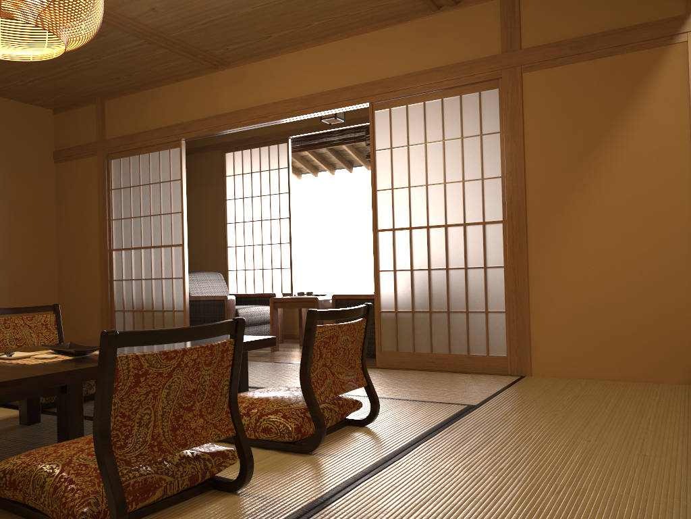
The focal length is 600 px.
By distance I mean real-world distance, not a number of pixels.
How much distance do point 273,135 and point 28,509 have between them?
18.6 ft

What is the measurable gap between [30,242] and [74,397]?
4.34 metres

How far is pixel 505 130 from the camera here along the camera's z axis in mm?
3883

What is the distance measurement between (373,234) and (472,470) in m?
2.57

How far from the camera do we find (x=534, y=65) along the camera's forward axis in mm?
3793

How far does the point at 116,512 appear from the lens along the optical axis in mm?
1452

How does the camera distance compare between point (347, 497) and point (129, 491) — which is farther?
point (347, 497)

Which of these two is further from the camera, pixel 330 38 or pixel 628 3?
pixel 330 38

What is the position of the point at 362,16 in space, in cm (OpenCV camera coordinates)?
(12, -180, 423)

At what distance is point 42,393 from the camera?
2.19 metres

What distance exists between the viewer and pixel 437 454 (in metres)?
2.20

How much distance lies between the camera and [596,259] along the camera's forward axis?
3.62 metres

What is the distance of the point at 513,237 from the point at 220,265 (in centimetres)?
434

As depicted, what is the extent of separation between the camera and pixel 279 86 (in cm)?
480

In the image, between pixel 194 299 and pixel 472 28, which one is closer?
pixel 472 28

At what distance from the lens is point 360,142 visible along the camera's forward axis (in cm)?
641

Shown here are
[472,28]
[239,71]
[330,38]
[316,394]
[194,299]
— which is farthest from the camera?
[194,299]

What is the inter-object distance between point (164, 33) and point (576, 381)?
12.2 ft

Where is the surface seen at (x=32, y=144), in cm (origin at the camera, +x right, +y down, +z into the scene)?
(-316, -127, 604)

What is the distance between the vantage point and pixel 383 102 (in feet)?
14.3

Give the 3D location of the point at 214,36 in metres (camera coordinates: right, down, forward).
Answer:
(-0.98, -1.76, 4.49)

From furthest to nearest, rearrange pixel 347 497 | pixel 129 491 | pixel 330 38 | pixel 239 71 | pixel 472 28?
pixel 239 71, pixel 330 38, pixel 472 28, pixel 347 497, pixel 129 491

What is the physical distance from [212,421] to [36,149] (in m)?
5.37
